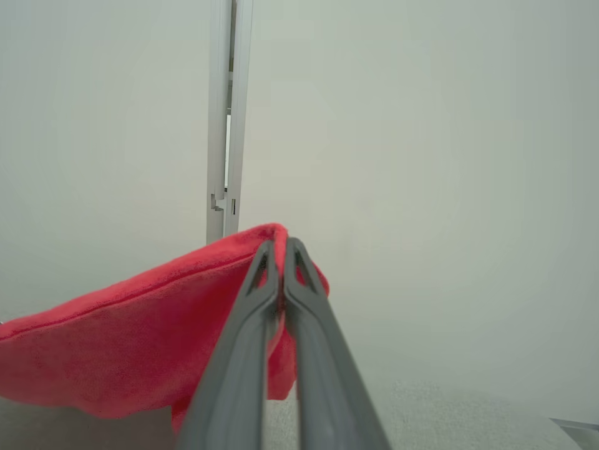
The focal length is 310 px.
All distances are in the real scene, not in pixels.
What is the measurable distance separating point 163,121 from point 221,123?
133 mm

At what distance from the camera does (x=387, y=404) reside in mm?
378

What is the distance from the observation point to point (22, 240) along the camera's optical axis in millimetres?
781

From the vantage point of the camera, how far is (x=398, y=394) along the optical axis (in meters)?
0.40

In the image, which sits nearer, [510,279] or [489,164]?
[489,164]

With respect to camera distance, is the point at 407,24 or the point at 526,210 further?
the point at 526,210

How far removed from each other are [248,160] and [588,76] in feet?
2.07

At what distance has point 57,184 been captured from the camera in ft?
2.37

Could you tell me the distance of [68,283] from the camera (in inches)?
31.66

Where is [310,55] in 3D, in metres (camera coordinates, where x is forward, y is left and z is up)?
(0.581, -0.020, 0.319)

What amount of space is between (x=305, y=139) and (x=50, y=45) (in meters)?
0.62

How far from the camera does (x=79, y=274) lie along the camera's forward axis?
792 mm

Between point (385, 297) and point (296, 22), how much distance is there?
58.6 centimetres

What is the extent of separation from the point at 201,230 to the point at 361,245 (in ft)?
1.21

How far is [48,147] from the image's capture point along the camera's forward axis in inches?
27.40

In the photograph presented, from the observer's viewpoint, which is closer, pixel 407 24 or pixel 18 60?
pixel 407 24

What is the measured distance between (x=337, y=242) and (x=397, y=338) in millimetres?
269

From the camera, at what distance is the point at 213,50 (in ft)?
1.97

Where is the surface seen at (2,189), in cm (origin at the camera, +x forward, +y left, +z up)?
(74.2, 80.2, 9.7)

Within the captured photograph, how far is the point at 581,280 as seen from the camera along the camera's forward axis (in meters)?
0.66

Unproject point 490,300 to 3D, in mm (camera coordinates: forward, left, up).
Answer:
(685, -401, -160)
